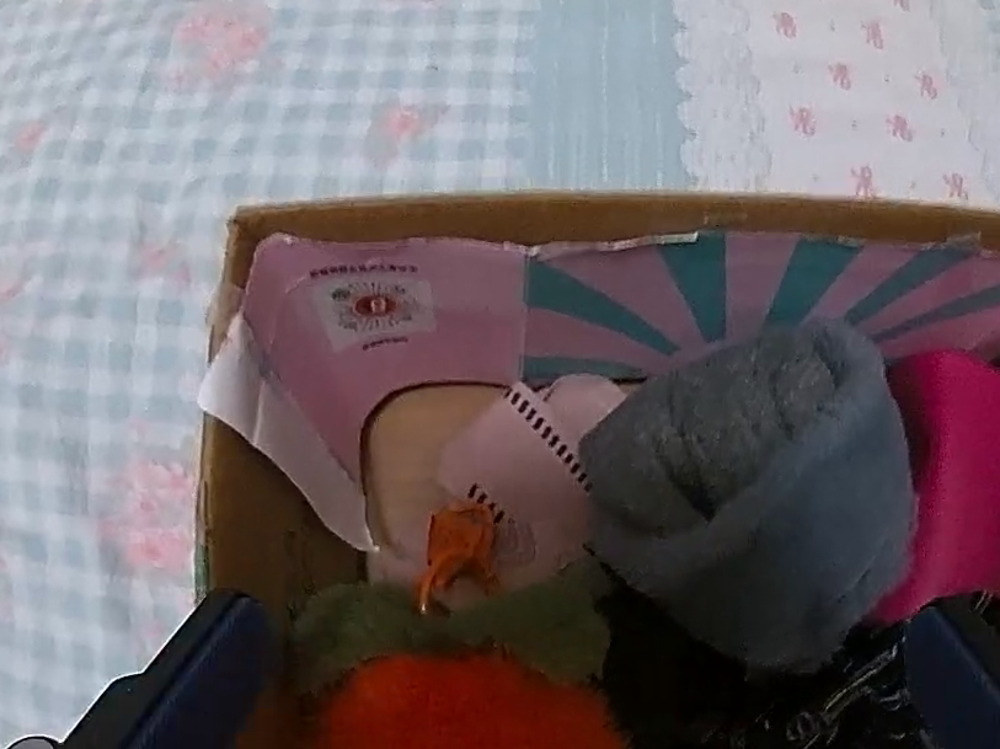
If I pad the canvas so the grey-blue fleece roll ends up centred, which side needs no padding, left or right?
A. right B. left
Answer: B
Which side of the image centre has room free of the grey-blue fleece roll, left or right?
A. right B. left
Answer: B
